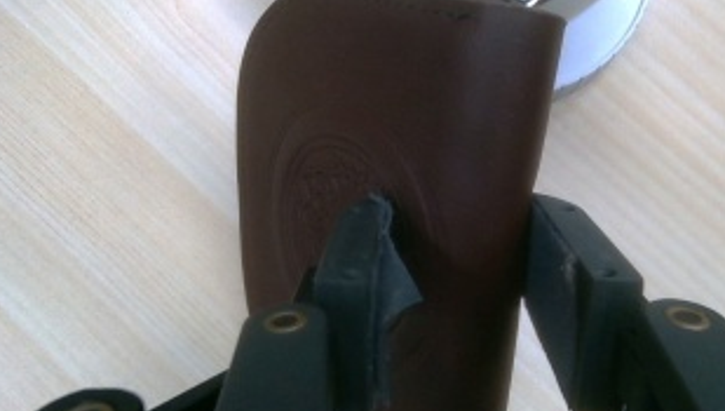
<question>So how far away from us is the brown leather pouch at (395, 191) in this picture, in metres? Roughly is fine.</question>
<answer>Roughly 0.09 metres from the viewpoint.</answer>
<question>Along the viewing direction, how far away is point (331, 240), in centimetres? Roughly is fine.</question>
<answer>I'd estimate 8 centimetres.</answer>
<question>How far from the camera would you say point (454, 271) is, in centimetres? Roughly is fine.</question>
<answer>Point (454, 271) sits about 9 centimetres away.</answer>
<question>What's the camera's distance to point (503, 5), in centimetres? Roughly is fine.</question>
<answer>It's about 8 centimetres away.</answer>
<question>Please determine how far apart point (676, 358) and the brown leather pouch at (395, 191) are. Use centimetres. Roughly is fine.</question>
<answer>Looks like 5 centimetres.</answer>
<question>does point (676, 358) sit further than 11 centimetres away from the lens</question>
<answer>no</answer>
